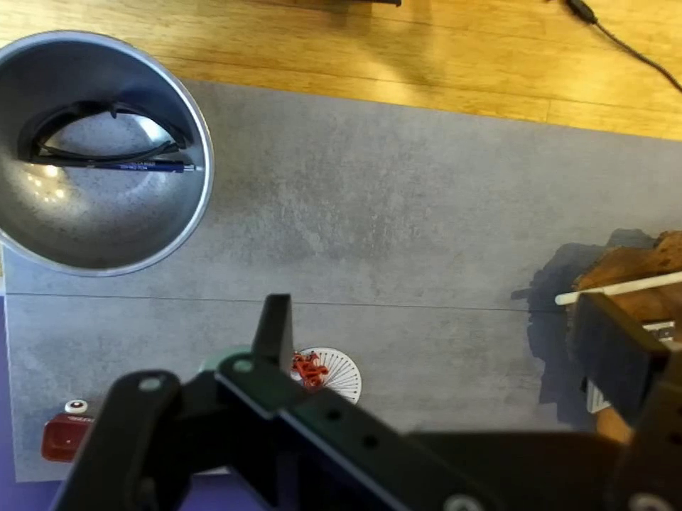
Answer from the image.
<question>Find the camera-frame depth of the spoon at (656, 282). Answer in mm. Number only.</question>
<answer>619</answer>
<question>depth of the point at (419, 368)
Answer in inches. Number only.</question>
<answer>25.2</answer>
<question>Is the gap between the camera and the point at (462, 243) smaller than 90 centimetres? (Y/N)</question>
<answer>Y</answer>
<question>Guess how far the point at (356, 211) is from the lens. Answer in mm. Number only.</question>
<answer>566</answer>
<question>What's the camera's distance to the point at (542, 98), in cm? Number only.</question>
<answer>137.6</answer>
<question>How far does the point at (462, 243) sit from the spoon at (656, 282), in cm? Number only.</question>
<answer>23.6</answer>
